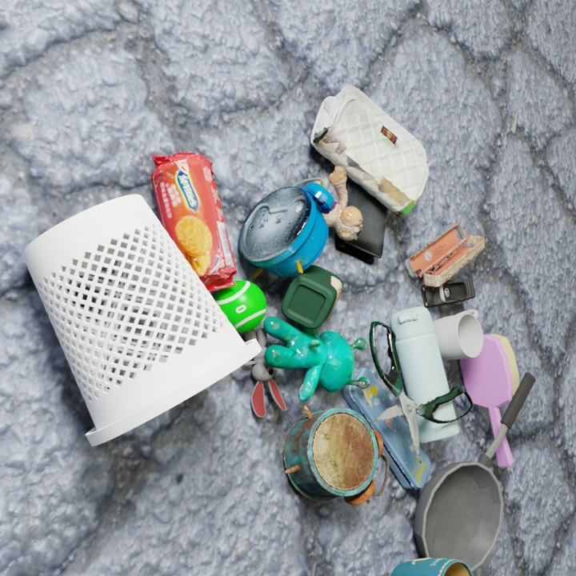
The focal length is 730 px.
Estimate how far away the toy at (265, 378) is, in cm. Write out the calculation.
Edge pixels: (257, 328), (281, 411)
Actual size ≈ 11.1 cm
Apparent size = √((281 - 257)² + (411 - 328)²) = 86 px
Distance from the camera = focal length × actual size / apparent size = 730 × 11.1 / 86 = 94.2 cm
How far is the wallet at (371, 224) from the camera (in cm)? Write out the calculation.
Edge pixels: (349, 179), (373, 264)
Actual size ≈ 13.6 cm
Apparent size = √((373 - 349)² + (264 - 179)²) = 88 px
Distance from the camera = focal length × actual size / apparent size = 730 × 13.6 / 88 = 112.8 cm
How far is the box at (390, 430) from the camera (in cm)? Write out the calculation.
Edge pixels: (354, 373), (424, 483)
Actual size ≈ 19.5 cm
Apparent size = √((424 - 354)² + (483 - 373)²) = 130 px
Distance from the camera = focal length × actual size / apparent size = 730 × 19.5 / 130 = 109.5 cm
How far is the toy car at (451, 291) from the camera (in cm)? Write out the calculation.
Edge pixels: (423, 298), (474, 286)
Actual size ≈ 8.8 cm
Apparent size = √((474 - 423)² + (298 - 286)²) = 52 px
Distance from the camera = focal length × actual size / apparent size = 730 × 8.8 / 52 = 123.5 cm
